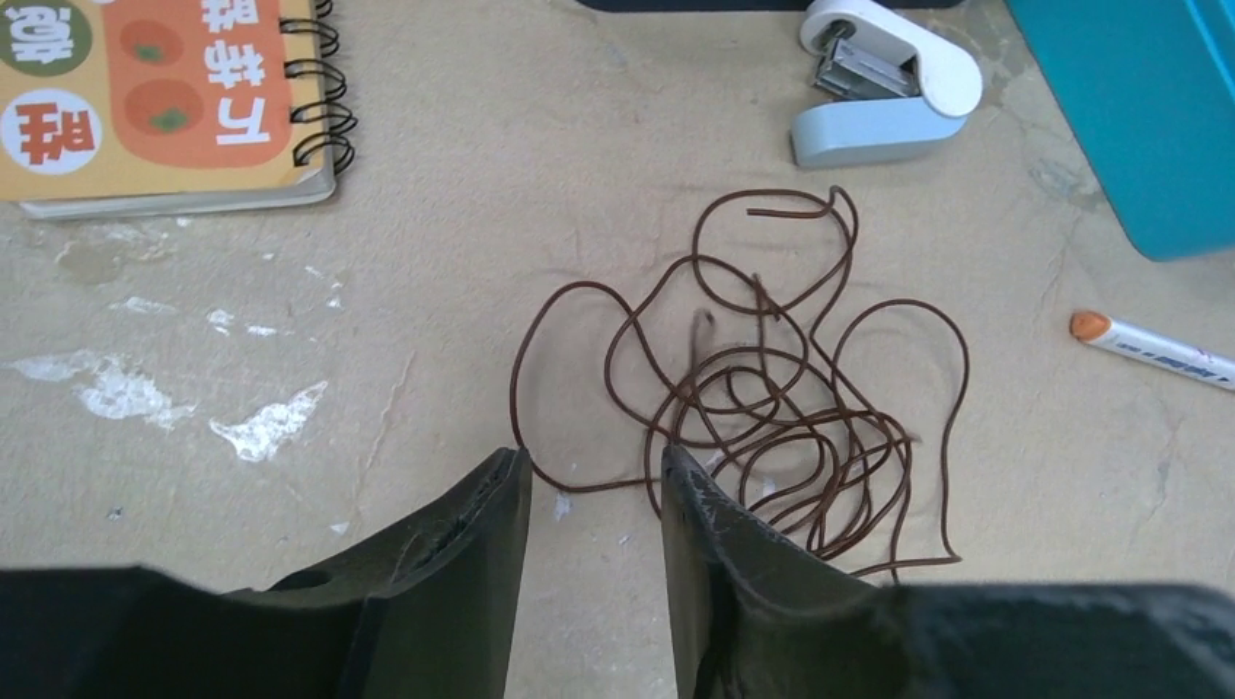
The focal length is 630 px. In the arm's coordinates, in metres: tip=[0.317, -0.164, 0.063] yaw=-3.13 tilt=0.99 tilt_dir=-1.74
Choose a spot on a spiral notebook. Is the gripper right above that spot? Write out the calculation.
Spiral notebook: pixel (174, 115)
Spot straight below the gripper: (558, 455)
Error right in the picture ~ -0.107 m
Error up in the picture ~ 0.089 m
Picture right, in the arm's axes = (cos(yaw), sin(yaw)) = (cos(-3.13), sin(-3.13)) = (-1.000, -0.012)
Picture up, in the arm's axes = (-sin(yaw), cos(yaw)) = (0.012, -1.000)
Move = error right * picture right + error up * picture up = -0.107 * (-1.000, -0.012) + 0.089 * (0.012, -1.000) = (0.108, -0.088) m
New position = tip + move = (0.317, -0.164) + (0.108, -0.088) = (0.425, -0.252) m
Distance to move = sqrt(0.108**2 + (-0.088)**2) = 0.139 m
Lined up (within 0.02 m)? 0.139 >= 0.02, so no
